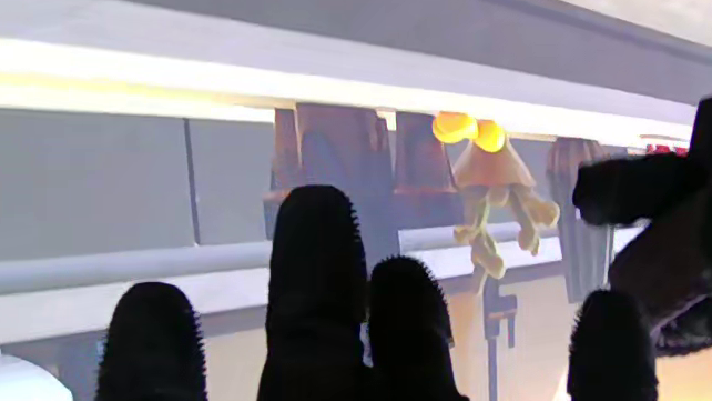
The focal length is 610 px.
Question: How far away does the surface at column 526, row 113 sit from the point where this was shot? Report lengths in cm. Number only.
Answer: 61.8

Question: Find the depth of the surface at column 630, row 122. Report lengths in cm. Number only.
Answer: 72.7

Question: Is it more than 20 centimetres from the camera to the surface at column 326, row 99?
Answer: yep

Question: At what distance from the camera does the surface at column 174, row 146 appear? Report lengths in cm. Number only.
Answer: 42.0

